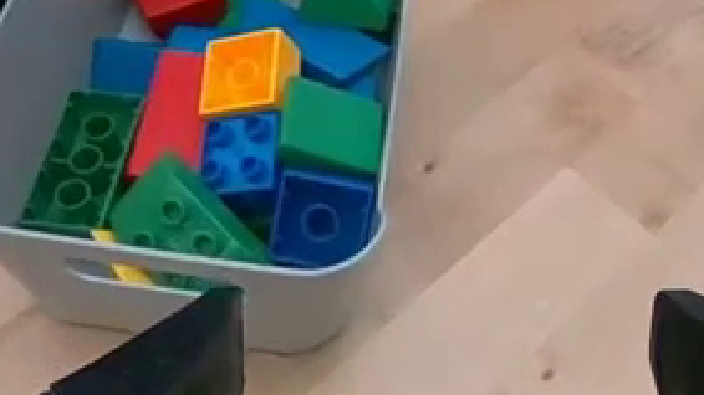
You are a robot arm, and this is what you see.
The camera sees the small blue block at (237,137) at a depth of 30.5 cm.
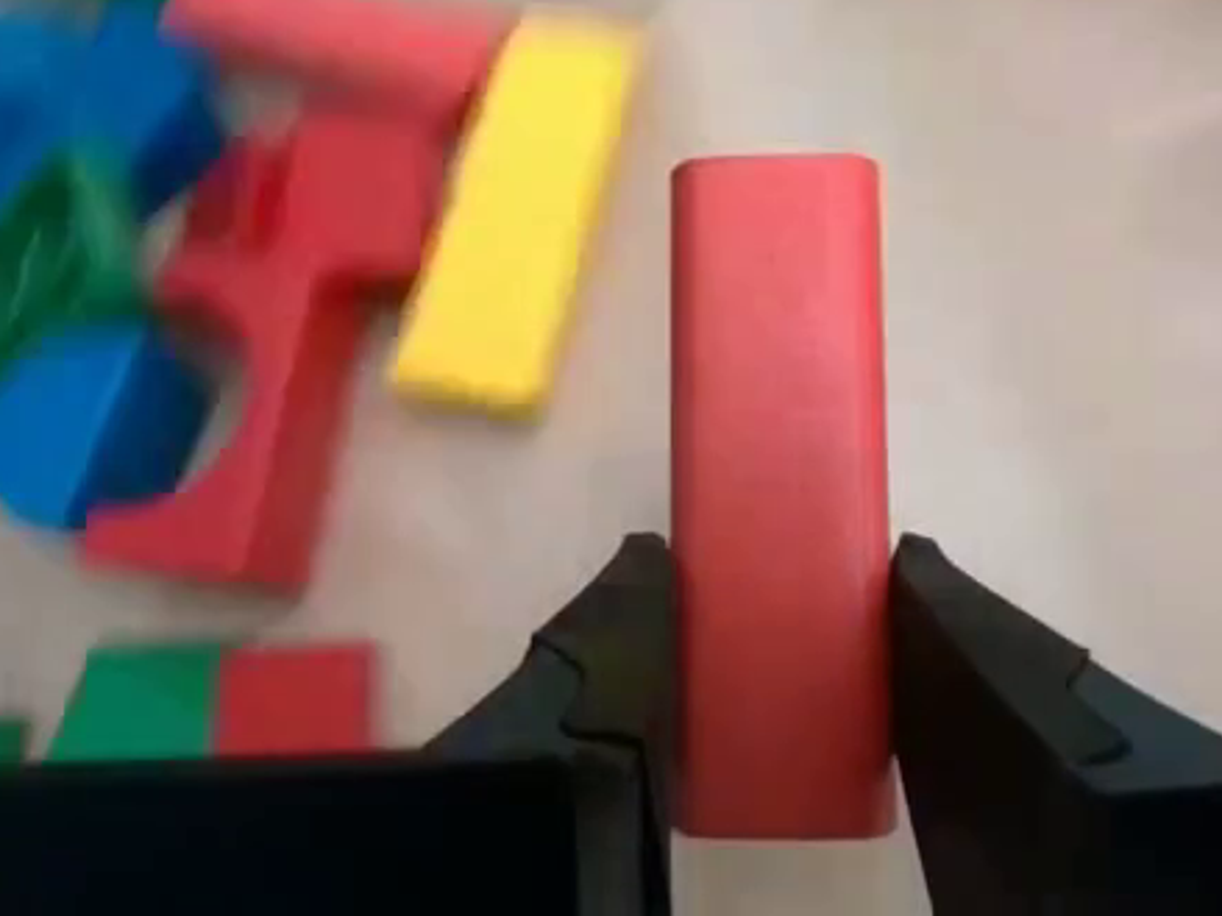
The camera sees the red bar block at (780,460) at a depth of 9.3 cm.
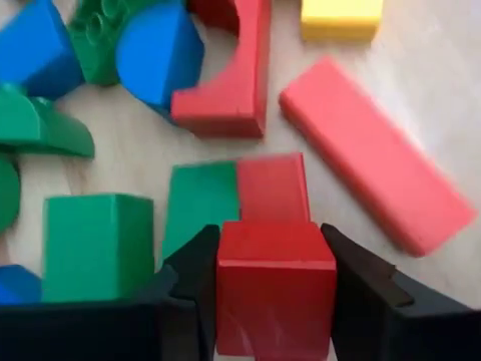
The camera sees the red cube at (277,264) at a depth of 7.4 cm.
